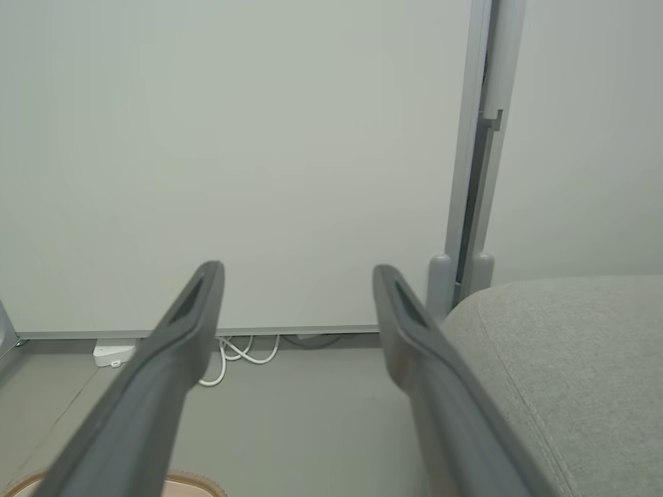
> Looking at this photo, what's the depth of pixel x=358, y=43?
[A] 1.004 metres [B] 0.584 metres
[B]
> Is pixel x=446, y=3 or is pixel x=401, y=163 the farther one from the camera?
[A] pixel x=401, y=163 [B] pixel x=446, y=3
[A]
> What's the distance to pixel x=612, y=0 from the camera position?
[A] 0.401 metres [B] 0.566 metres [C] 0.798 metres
[B]
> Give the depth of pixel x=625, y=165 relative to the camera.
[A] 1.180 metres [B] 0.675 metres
[B]
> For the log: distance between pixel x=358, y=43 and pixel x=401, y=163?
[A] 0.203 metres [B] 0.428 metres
[A]
